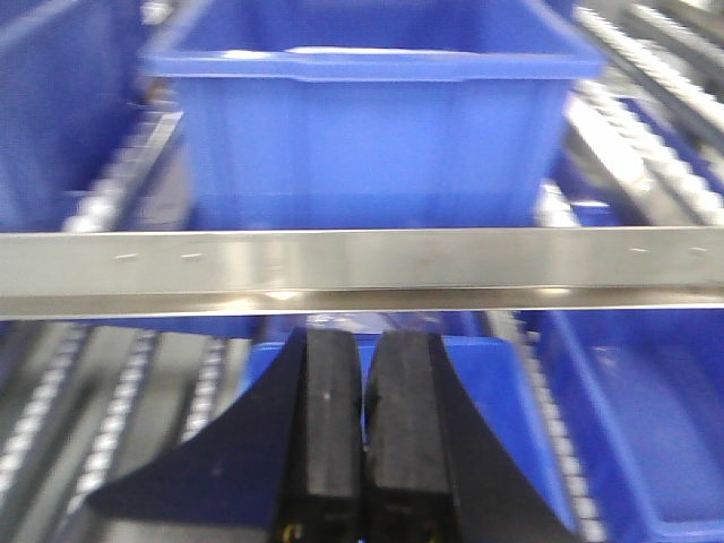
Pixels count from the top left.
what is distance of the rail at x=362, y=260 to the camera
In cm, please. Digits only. 54.3
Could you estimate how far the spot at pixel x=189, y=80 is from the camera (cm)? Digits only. 46.6
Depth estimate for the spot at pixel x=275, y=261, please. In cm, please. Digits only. 54.6
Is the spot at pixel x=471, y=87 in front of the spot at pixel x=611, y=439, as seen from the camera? yes
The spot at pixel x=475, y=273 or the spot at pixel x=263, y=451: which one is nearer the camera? spot at pixel x=263, y=451
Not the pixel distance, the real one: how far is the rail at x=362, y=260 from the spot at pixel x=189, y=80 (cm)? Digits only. 22.4
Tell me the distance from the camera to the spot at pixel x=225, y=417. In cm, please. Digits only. 8.3
